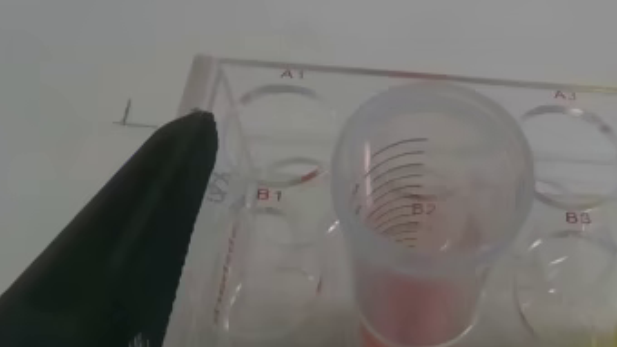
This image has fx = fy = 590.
Input: Pixel <107, 4> — depth? In inches, please. No need to be exact. Answer in a sentence.
Output: The camera sees pixel <107, 4> at a depth of 11 in.
Input: How far is pixel <465, 17> from me, looking through this camera? In inches, please. No need to be exact. Answer in a sentence.
Output: Along the camera's viewing axis, pixel <465, 17> is 10 in out.
Input: Find the distance between pixel <95, 307> and the camera. In inches, please. No need to be exact. Answer in a sentence.
Output: The camera sees pixel <95, 307> at a depth of 3 in.
Input: Could you tell me how far apart pixel <583, 91> and pixel <149, 173> really are? In inches, please. No need to be exact. Answer in a sentence.
Output: A straight line from pixel <583, 91> to pixel <149, 173> would be 7 in long.
Input: How far away does pixel <66, 115> sit from the point where this was shot? In inches, please. No need to be exact. Answer in a sentence.
Output: The distance between the camera and pixel <66, 115> comes out to 10 in.
